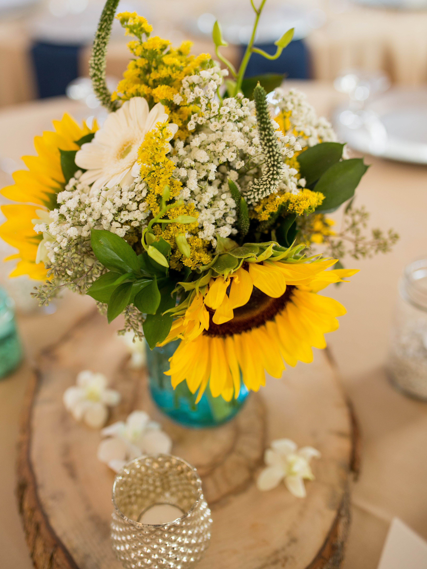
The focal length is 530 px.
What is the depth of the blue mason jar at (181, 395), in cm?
68.6
